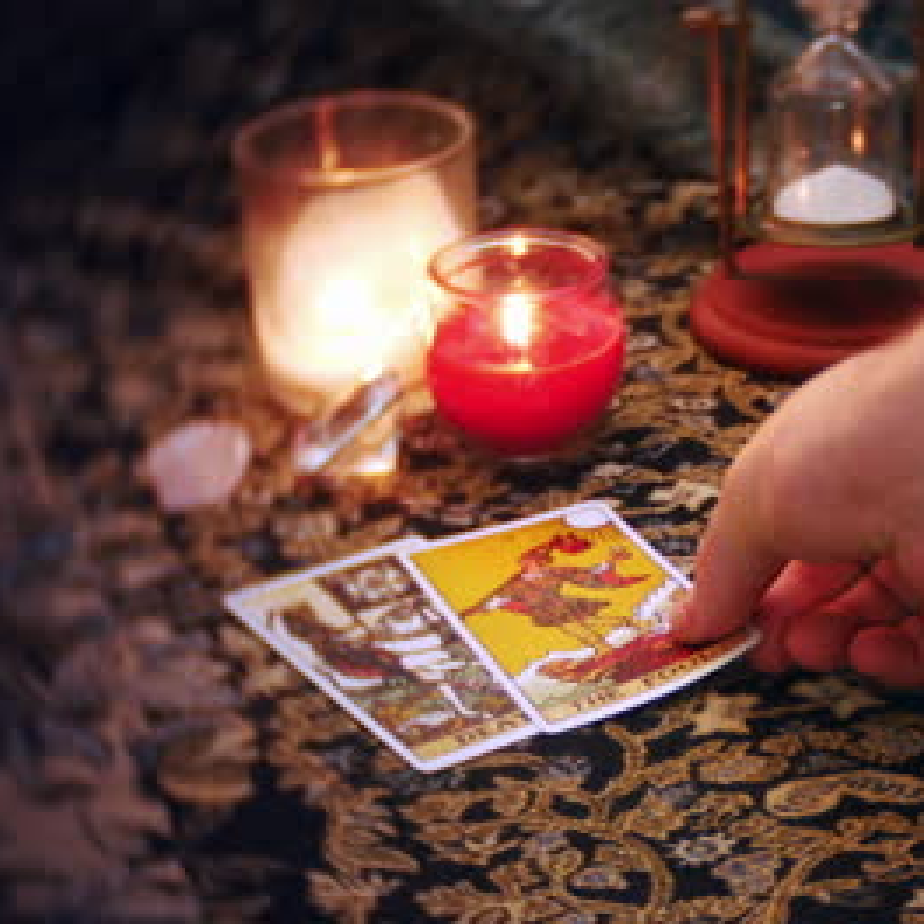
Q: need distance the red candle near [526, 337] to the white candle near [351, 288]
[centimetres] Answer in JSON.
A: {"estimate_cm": 6.8}
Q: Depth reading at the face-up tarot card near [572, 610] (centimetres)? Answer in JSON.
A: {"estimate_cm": 73.0}
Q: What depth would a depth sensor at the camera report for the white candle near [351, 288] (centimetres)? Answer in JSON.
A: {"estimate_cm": 81.3}
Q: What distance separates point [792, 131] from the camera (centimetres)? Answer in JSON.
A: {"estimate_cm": 93.2}
